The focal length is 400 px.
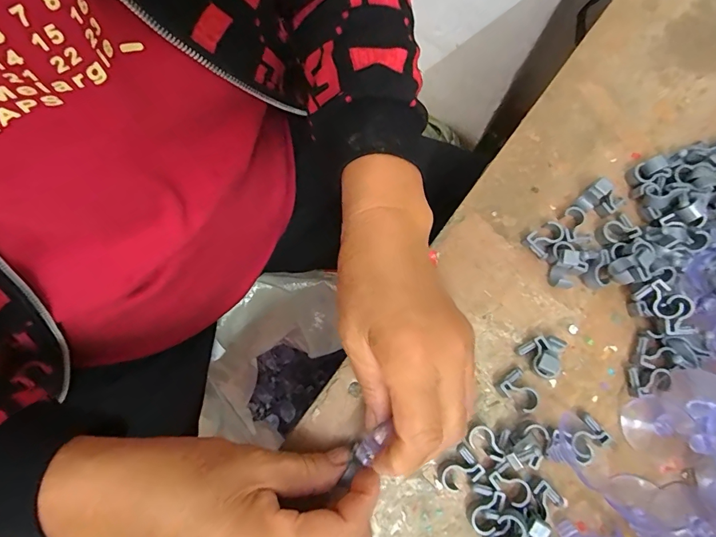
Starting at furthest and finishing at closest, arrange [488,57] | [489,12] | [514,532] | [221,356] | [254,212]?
[488,57]
[489,12]
[221,356]
[254,212]
[514,532]

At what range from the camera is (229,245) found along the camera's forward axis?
30.7 cm

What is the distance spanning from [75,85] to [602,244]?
314mm

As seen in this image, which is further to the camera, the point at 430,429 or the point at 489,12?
the point at 489,12

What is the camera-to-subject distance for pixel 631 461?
25.0 cm

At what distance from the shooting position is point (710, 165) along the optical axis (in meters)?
0.281

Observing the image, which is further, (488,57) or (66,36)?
(488,57)

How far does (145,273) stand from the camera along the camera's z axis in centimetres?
27.1

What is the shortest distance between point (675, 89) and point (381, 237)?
276 mm

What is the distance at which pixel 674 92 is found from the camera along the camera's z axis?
0.308 meters

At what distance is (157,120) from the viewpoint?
9.03 inches

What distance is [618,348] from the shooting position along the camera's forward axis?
0.265 metres

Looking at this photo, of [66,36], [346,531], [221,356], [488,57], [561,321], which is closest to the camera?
[66,36]

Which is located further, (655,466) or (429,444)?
(655,466)

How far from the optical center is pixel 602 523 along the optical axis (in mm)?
242

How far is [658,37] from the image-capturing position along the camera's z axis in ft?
1.044

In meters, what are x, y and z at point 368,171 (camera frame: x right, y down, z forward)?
(0.006, -0.054, 0.225)

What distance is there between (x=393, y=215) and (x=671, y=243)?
0.630 ft

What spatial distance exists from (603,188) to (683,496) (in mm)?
197

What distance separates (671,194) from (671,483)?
0.185m

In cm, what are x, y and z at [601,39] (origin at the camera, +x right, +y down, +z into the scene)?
(19.2, -18.0, 31.8)

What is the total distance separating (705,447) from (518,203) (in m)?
0.181

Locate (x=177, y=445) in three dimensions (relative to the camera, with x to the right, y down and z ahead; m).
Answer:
(-0.091, 0.089, 0.204)
